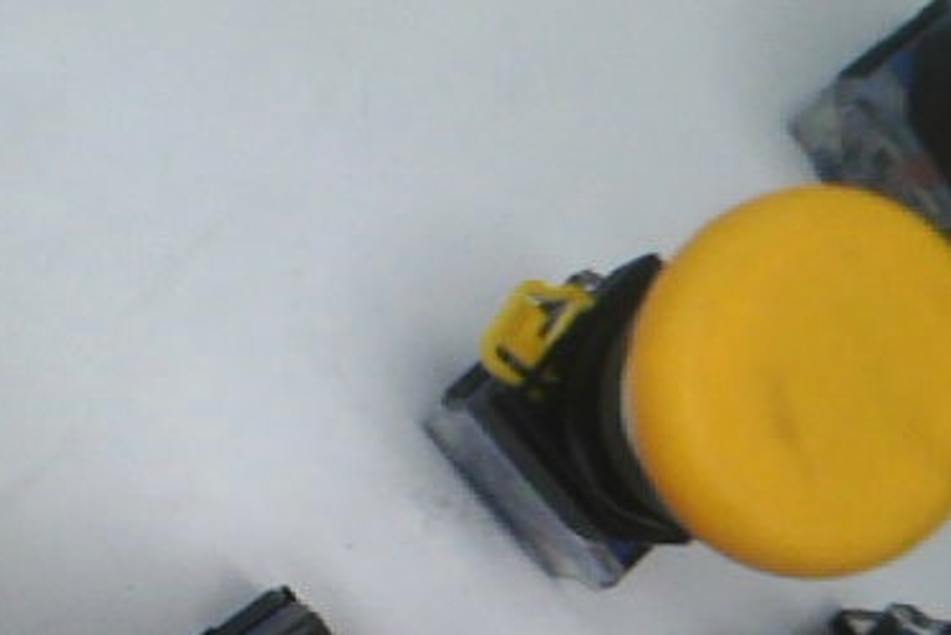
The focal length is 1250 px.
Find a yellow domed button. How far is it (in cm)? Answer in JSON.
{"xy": [814, 376], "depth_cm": 11.9}
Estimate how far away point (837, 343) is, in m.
0.119
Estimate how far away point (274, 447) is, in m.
0.183
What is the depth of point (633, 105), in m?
0.196
